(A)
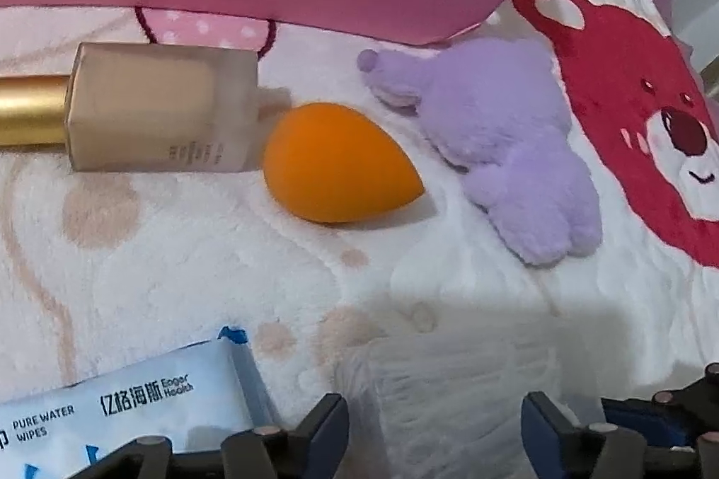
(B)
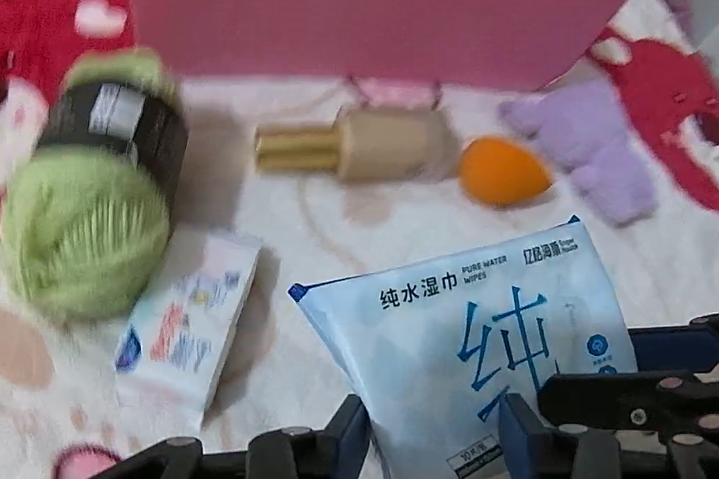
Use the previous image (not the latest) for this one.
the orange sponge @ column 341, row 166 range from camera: 6.2 inches
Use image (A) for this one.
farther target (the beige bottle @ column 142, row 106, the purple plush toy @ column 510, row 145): the purple plush toy
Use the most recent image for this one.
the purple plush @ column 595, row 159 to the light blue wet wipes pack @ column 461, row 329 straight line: 8.3 inches
